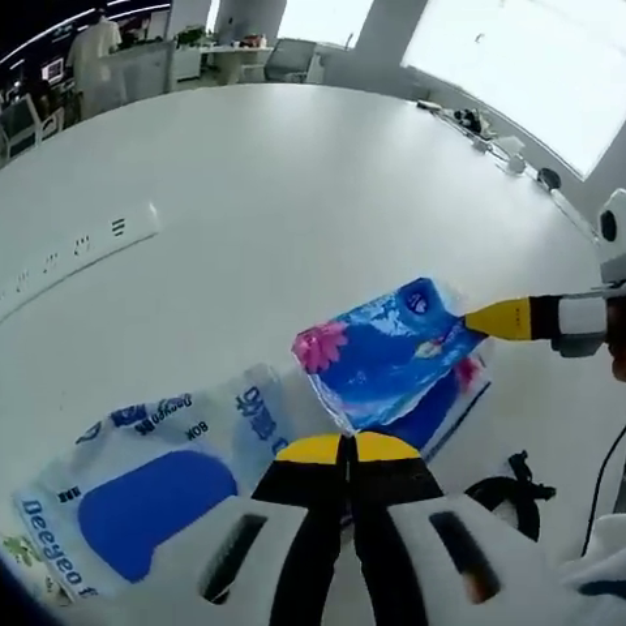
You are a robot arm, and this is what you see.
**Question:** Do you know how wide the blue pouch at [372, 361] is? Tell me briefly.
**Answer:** Approximately 0.065 meters.

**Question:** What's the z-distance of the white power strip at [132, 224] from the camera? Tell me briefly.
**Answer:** It's about 0.189 meters away.

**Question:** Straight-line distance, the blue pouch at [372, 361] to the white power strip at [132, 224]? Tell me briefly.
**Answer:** Roughly 0.242 meters in a straight line.

